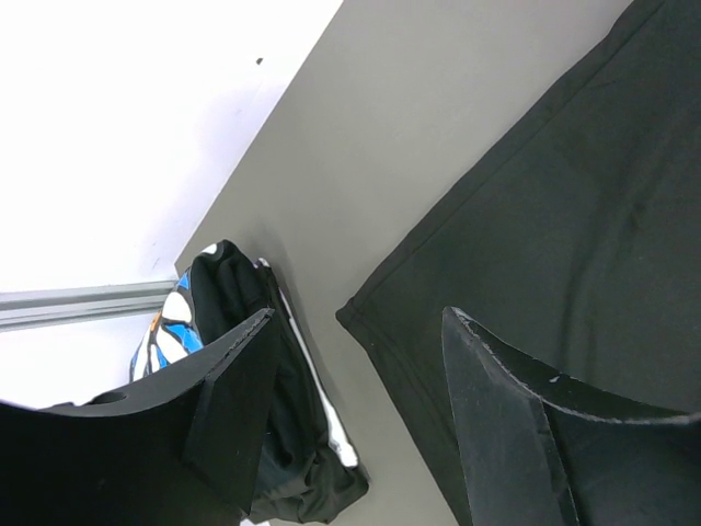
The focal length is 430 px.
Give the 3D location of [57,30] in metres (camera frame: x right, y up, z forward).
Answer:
(-0.184, 0.144, 0.260)

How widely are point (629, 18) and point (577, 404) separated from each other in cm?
21.6

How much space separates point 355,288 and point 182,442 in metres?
0.262

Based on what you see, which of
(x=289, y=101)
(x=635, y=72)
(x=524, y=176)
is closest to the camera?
(x=635, y=72)

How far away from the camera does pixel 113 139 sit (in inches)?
13.49

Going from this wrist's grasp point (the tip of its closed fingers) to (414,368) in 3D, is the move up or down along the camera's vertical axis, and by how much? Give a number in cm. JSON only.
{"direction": "down", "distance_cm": 5.3}

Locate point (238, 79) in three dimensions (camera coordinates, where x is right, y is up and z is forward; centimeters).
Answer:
(-9.7, 15.1, 34.9)

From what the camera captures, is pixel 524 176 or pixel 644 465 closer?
pixel 644 465

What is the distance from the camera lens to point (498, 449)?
0.087m

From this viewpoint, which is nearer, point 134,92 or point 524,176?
point 524,176

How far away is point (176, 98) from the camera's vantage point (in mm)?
338

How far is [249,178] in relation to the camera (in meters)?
0.420

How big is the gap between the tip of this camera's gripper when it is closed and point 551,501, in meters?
0.089

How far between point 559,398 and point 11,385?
517 millimetres

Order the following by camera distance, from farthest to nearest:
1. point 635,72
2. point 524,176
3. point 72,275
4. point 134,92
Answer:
point 72,275
point 134,92
point 524,176
point 635,72

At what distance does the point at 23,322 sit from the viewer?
44.7cm

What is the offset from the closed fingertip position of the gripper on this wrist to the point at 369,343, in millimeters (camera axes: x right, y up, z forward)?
(9, -39, 164)

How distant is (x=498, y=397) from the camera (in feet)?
0.284

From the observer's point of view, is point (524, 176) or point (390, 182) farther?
point (390, 182)

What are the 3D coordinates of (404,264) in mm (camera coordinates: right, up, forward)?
(33, -1, 292)

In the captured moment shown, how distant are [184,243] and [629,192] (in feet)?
1.485

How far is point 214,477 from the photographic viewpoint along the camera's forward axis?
0.283 feet

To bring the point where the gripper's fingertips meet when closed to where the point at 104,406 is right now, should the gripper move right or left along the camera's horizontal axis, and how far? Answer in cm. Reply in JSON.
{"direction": "left", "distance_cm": 4.0}

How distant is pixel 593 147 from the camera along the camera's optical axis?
21.6 cm

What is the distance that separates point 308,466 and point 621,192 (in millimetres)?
268

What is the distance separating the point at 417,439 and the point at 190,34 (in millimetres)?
326

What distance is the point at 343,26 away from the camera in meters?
0.329
